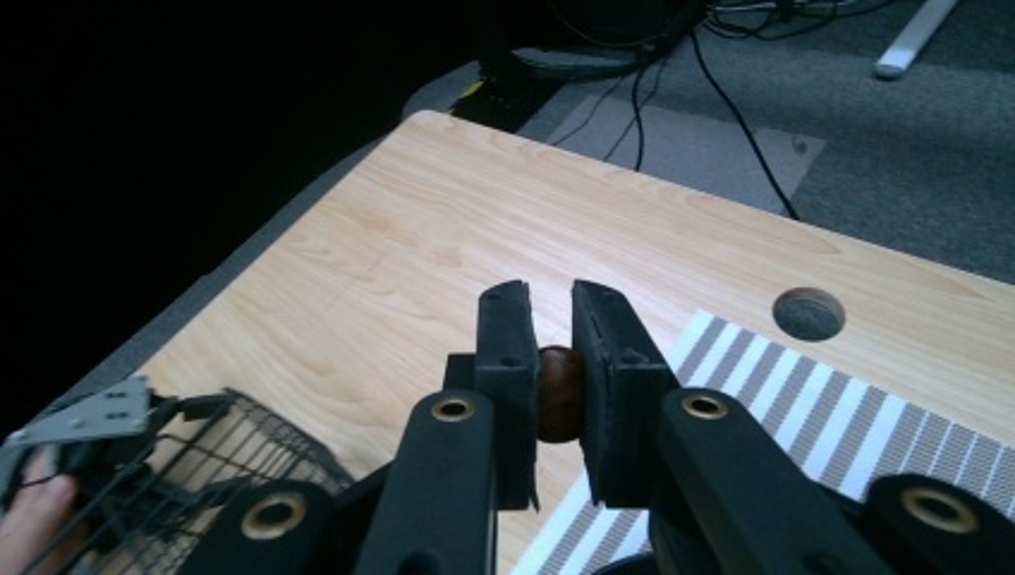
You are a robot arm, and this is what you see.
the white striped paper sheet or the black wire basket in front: The white striped paper sheet.
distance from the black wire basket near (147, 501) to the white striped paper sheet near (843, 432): 51.1 cm.
